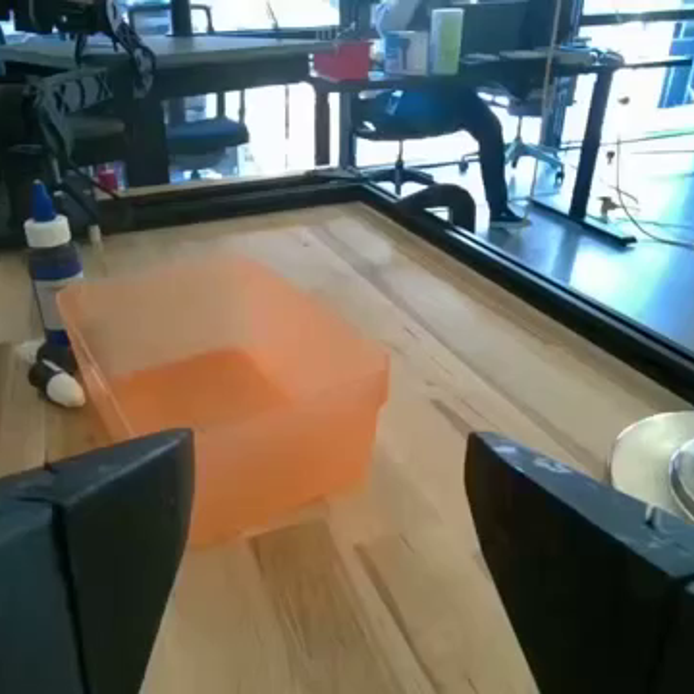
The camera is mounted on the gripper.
Does the orange box near (214, 353) fall outside a 20 centimeters radius around the gripper's fingertips? (yes/no)
yes
Does the bottle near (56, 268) sit left of your fingertips? (yes/no)
yes
